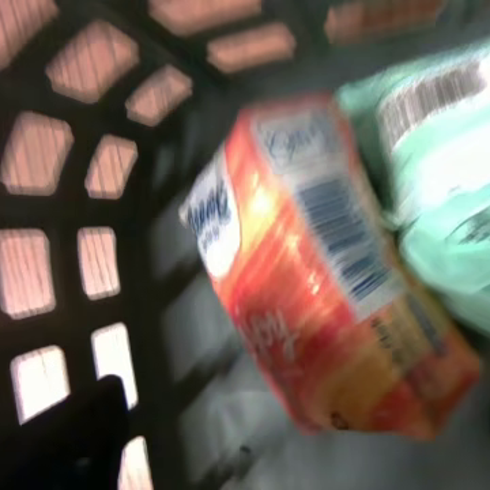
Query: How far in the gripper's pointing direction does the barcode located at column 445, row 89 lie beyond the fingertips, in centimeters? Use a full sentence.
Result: The barcode located at column 445, row 89 lies ahead of the gripper tips, along the gripper axis, by 3.1 cm.
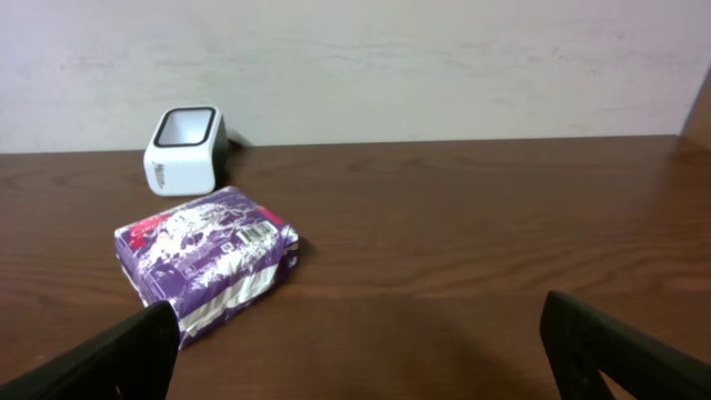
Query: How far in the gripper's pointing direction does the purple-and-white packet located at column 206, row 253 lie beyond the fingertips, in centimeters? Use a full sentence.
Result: The purple-and-white packet located at column 206, row 253 lies ahead of the gripper tips, along the gripper axis, by 16.5 cm.
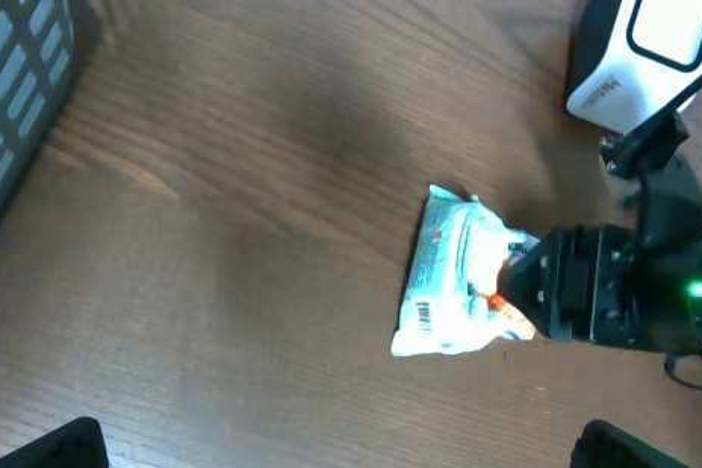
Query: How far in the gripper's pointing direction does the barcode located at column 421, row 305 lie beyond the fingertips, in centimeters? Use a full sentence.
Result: The barcode located at column 421, row 305 lies ahead of the gripper tips, along the gripper axis, by 22.4 cm.
